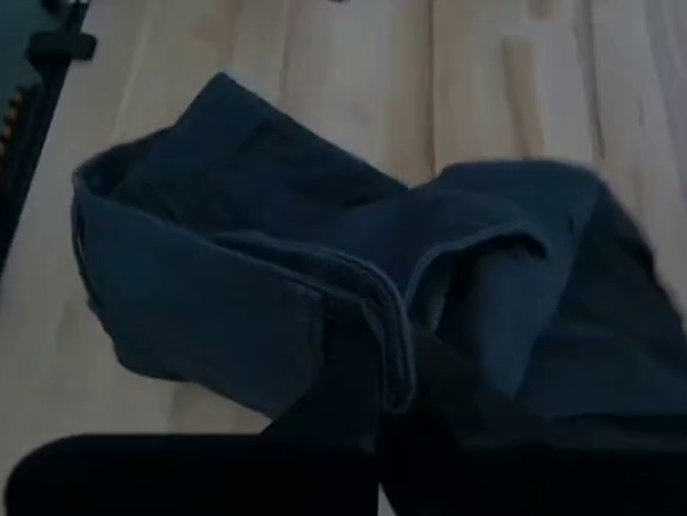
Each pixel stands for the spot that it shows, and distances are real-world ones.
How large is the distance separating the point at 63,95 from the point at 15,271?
16.7 centimetres

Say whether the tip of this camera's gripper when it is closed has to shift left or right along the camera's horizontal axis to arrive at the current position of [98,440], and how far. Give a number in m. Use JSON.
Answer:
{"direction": "left", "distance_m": 0.029}

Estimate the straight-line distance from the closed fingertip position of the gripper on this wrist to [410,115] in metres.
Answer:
0.337

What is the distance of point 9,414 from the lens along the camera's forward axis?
317mm

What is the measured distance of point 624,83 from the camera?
0.425 metres

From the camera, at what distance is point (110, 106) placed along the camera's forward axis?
1.338 feet

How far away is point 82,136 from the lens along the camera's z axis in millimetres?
397

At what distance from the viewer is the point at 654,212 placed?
1.241 ft

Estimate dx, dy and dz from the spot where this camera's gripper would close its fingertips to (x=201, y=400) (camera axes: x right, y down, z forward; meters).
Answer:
(-0.110, 0.080, 0.213)

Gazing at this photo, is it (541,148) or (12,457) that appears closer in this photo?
(12,457)

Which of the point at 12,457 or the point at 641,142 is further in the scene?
the point at 641,142

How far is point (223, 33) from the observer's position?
1.440 feet

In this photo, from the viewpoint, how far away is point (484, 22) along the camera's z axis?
44.9 cm

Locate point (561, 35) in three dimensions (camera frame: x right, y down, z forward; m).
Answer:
(0.210, -0.214, 0.444)

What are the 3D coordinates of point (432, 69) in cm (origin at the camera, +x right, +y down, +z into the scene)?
(8.2, -17.3, 42.8)

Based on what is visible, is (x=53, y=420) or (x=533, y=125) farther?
(x=533, y=125)

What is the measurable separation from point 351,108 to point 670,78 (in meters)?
0.298

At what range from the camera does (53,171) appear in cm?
38.4

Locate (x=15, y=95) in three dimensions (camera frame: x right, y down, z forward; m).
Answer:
(-0.292, -0.145, 0.409)

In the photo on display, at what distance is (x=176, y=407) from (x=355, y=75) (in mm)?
316

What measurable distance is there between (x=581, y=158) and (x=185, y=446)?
433 millimetres

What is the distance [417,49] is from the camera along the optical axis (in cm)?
43.5

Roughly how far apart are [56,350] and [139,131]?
0.191 m

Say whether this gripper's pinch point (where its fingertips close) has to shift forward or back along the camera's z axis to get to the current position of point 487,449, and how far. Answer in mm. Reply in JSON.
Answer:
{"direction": "back", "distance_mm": 56}

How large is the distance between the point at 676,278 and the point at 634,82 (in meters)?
0.190
